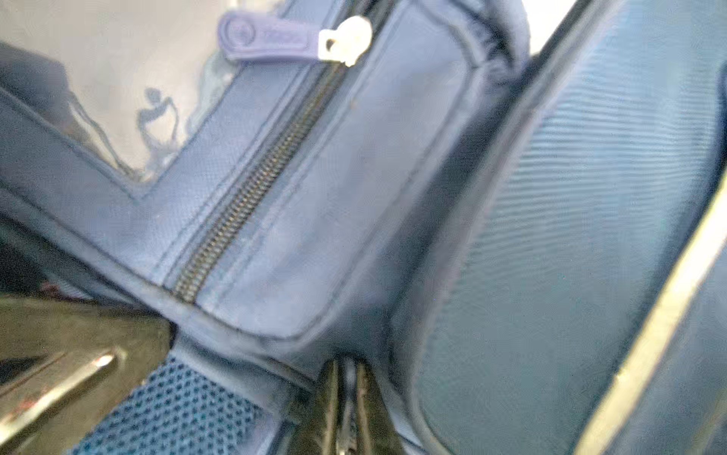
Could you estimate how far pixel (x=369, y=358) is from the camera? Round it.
10cm
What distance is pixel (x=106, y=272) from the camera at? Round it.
8cm
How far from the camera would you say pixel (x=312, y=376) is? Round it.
10cm
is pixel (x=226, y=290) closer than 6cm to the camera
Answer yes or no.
no
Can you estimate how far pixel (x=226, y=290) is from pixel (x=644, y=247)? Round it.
15cm
